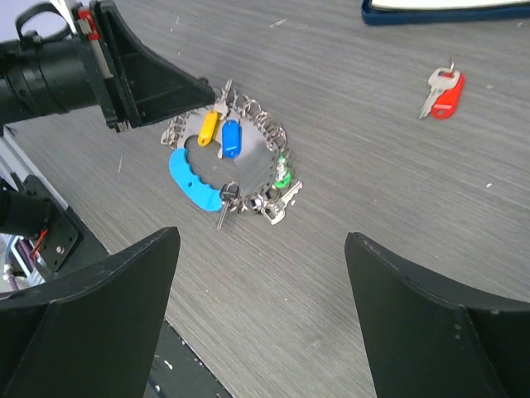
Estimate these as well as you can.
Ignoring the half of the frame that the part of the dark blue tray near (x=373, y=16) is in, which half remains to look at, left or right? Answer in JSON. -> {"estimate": "left"}
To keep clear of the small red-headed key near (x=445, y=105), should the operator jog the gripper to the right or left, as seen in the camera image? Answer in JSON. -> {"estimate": "left"}
